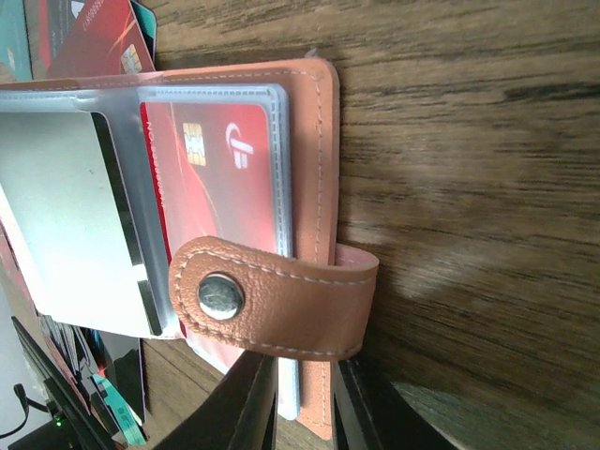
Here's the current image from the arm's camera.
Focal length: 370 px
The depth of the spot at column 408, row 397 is 3.4 inches.
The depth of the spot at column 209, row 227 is 4.1 inches.
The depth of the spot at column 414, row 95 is 2.6 inches.
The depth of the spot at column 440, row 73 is 2.4 inches.
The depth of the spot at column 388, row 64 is 2.6 inches.
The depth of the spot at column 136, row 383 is 8.8 inches.
